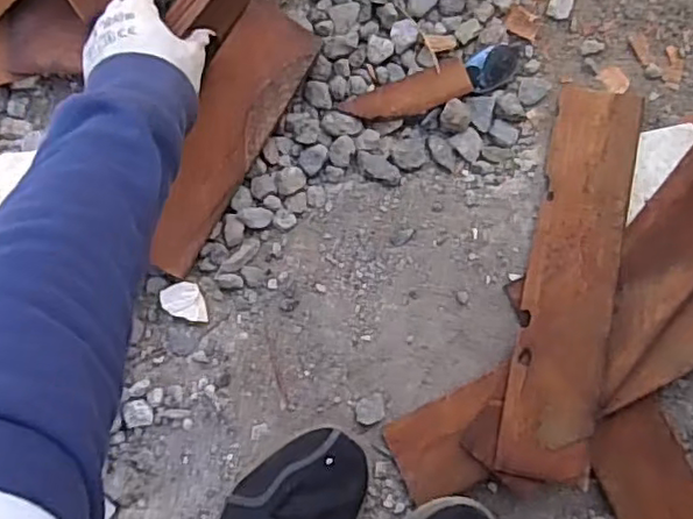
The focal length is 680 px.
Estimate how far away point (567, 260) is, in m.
0.602
